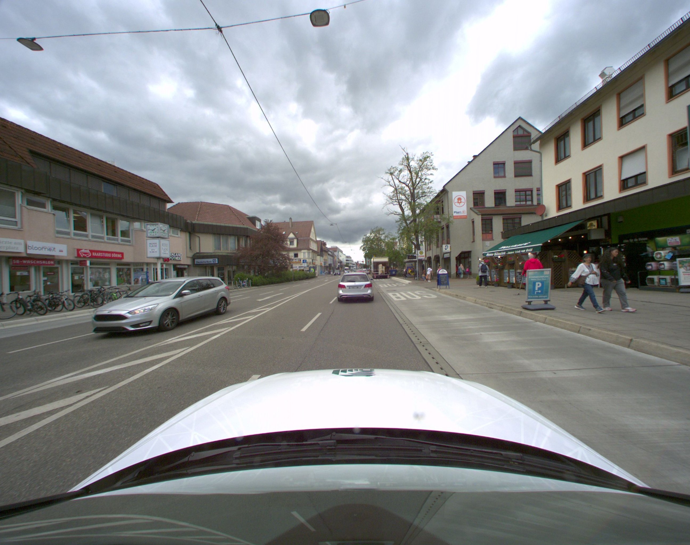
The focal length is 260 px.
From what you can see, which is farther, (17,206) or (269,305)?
(17,206)

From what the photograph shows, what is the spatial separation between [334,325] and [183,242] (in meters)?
32.1

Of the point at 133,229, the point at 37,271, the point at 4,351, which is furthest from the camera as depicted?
the point at 133,229

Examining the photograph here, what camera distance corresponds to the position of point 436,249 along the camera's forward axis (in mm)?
34840

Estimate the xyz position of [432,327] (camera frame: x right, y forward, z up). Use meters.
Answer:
(2.14, 6.70, -1.44)

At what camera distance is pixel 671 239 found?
382 inches

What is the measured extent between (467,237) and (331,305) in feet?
74.2

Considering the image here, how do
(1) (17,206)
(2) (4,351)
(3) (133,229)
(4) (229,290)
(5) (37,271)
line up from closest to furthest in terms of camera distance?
(2) (4,351), (4) (229,290), (1) (17,206), (5) (37,271), (3) (133,229)

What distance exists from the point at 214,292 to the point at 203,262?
89.0ft

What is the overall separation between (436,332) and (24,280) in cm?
3005

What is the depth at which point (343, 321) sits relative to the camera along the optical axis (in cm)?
782

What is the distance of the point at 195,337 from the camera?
605 centimetres

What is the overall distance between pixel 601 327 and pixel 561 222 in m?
10.8

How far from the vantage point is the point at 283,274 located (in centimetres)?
3888

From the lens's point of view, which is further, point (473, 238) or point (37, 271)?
point (473, 238)

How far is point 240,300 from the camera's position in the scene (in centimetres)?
1518

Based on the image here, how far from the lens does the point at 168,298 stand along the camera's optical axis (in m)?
7.51

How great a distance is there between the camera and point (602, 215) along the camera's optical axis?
1292 cm

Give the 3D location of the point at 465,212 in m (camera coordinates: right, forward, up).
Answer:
(12.81, 28.70, 6.43)

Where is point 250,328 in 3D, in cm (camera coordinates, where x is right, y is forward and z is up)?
(-271, 704, -155)

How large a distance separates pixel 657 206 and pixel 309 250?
5992 cm

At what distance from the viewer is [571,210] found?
500 inches

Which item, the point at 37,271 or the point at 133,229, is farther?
the point at 133,229
